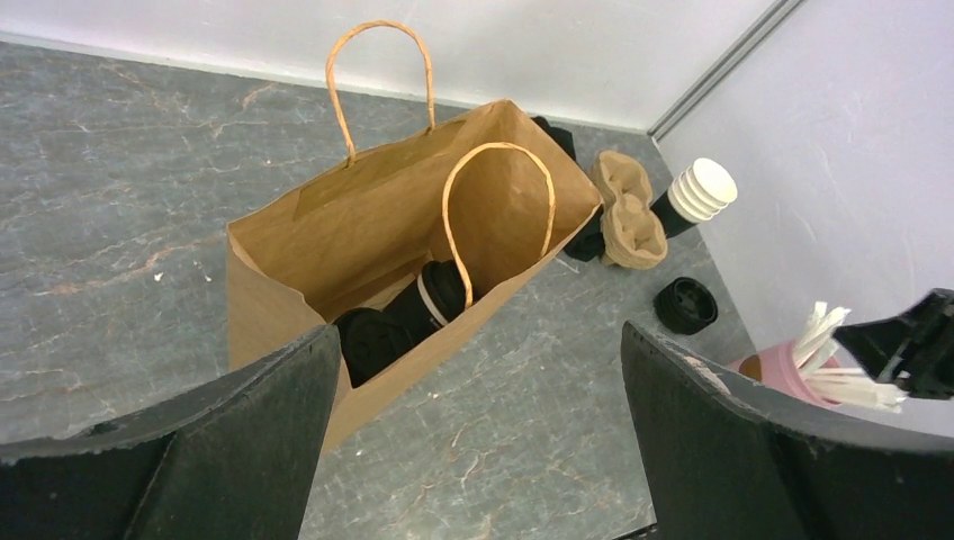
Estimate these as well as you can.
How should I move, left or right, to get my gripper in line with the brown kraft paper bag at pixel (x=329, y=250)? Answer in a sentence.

With respect to the fingers, the brown kraft paper bag at pixel (x=329, y=250) is located on the left.

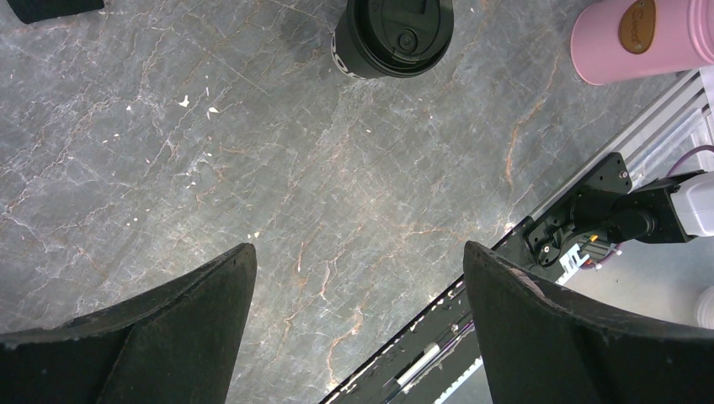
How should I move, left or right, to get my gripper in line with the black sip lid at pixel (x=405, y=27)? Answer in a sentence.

With respect to the fingers, the black sip lid at pixel (x=405, y=27) is located on the right.

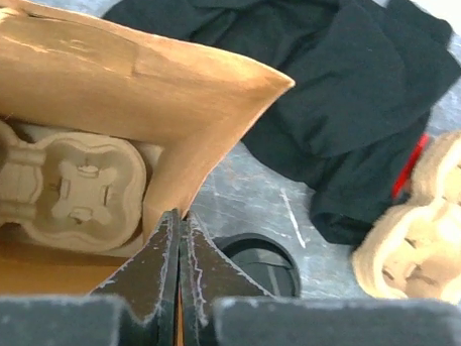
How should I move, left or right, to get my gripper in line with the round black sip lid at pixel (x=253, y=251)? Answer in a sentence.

With respect to the fingers, the round black sip lid at pixel (x=253, y=251) is located on the right.

